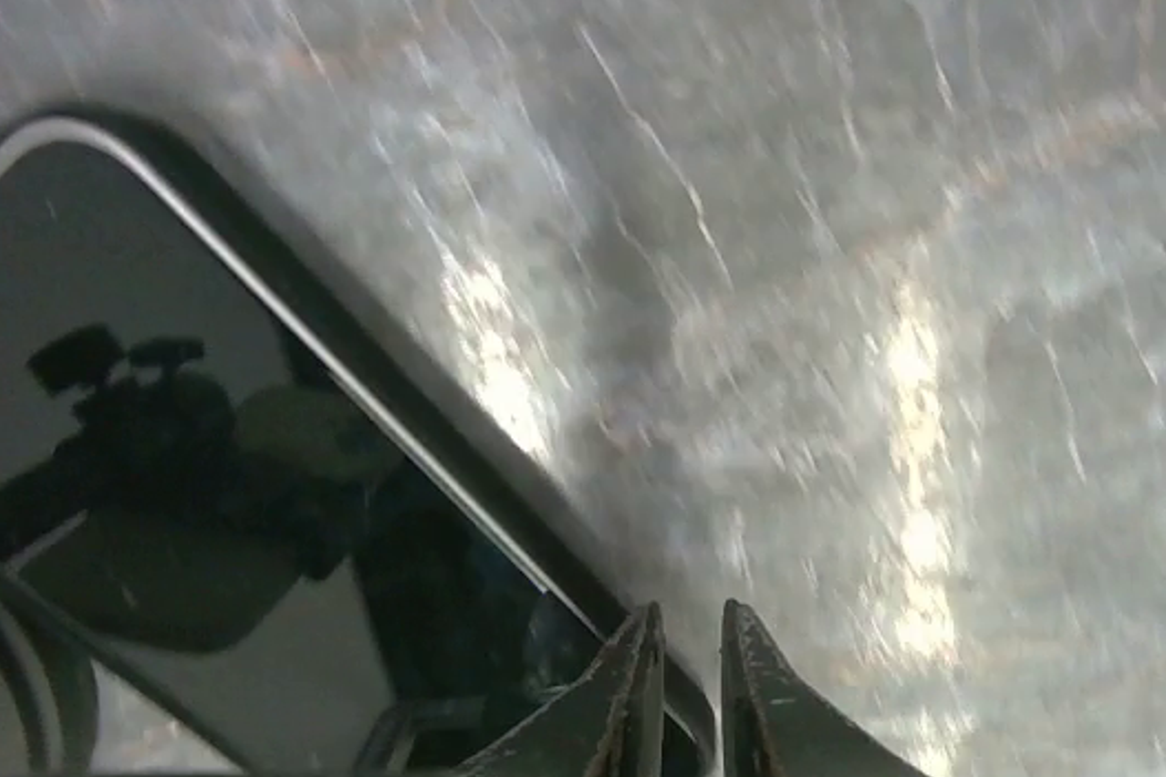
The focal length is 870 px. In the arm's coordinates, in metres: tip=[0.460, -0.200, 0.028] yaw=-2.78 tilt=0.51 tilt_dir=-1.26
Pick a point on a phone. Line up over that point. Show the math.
Phone: at (228, 503)
Spot straight below the gripper: (689, 583)
Gap right in the picture ≈ -0.078 m
Gap up in the picture ≈ 0.021 m
Picture right, in the arm's axes = (cos(yaw), sin(yaw)) = (cos(-2.78), sin(-2.78)) = (-0.935, -0.354)
Picture up, in the arm's axes = (-sin(yaw), cos(yaw)) = (0.354, -0.935)
Move = gap right × picture right + gap up × picture up = -0.078 × (-0.935, -0.354) + 0.021 × (0.354, -0.935) = (0.080, 0.008) m
Target = tip + move = (0.460, -0.200) + (0.080, 0.008) = (0.540, -0.192) m
Distance to move = √(0.080² + 0.008²) = 0.080 m
Already lined up (within 0.02 m)? 0.080 ≥ 0.02, so no
